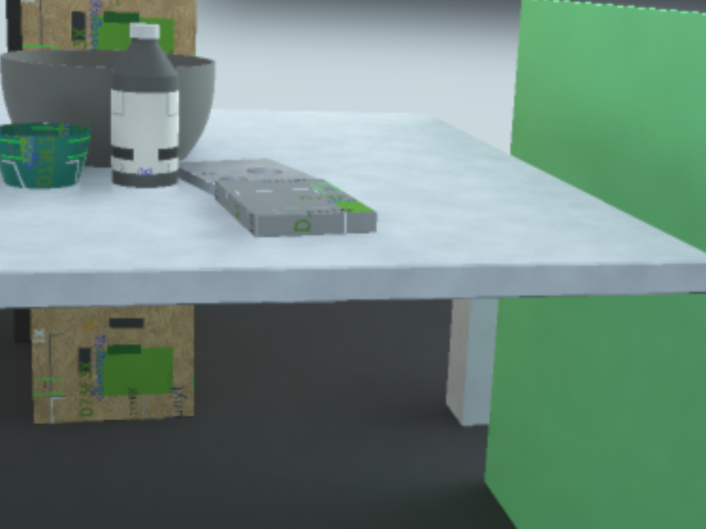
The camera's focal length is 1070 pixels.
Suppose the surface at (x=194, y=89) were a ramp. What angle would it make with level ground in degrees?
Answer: 86
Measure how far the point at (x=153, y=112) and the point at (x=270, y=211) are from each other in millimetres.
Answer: 231
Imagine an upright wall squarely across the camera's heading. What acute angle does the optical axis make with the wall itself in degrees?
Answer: 75
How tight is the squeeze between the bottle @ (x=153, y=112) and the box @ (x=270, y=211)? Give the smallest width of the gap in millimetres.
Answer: 80
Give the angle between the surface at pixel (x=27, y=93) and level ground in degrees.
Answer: 85
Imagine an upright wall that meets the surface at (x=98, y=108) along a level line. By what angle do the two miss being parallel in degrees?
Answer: 8
